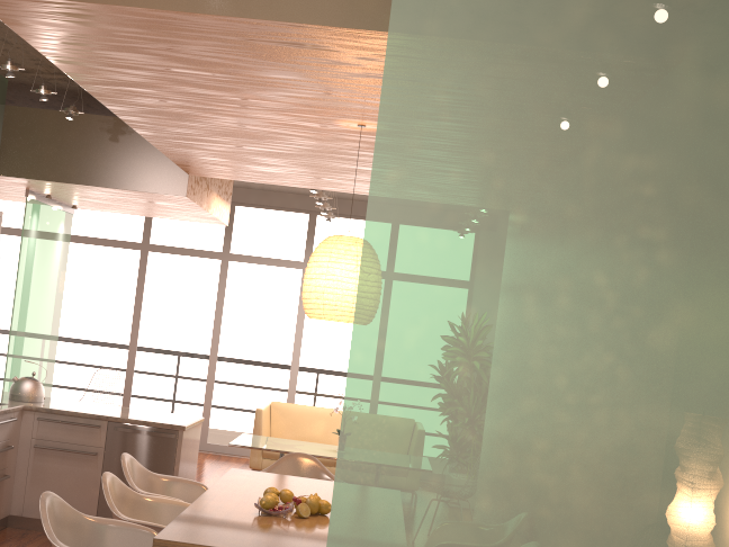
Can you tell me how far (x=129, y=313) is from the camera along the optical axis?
12.2 metres

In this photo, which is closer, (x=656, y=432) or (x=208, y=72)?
(x=656, y=432)

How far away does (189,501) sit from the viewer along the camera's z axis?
5.87m

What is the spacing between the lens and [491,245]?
247 cm

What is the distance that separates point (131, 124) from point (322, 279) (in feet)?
5.80

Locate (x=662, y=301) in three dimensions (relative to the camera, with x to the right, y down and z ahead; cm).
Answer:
(72, 7, 245)

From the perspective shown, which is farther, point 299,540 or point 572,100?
point 299,540

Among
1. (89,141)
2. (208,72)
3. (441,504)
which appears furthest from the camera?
(89,141)

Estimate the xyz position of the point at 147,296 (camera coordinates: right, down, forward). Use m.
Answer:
(-2.70, 0.29, 12.24)

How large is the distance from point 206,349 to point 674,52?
33.4 ft

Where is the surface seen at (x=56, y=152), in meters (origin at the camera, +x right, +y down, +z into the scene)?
(-2.47, -0.97, 7.89)

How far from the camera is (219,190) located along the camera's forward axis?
9.31 m

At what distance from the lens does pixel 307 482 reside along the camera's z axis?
5757 millimetres

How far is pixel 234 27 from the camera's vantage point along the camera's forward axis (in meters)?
3.72

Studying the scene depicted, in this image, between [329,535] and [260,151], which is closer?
[329,535]

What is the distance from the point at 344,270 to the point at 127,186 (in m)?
3.46

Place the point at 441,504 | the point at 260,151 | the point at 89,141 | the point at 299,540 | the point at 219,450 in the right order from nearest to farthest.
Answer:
the point at 441,504 → the point at 299,540 → the point at 260,151 → the point at 89,141 → the point at 219,450

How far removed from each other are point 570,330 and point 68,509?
2.80m

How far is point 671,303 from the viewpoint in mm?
2453

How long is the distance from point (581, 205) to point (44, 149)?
20.7 ft

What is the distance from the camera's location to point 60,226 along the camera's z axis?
9.66 m

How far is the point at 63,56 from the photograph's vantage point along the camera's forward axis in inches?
175

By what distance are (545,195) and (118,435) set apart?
5.25m
